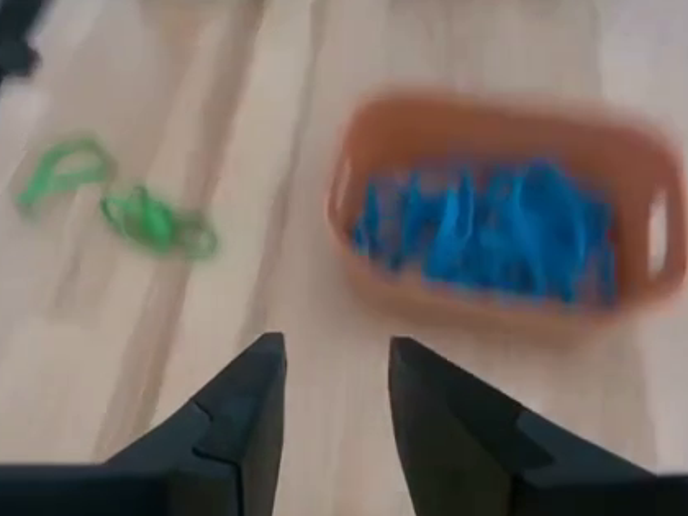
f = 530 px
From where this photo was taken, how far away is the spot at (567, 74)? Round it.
36 cm
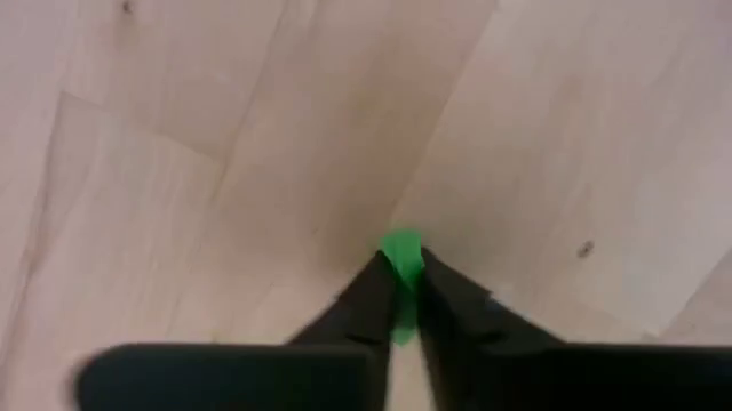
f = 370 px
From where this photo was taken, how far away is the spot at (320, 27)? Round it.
9 cm
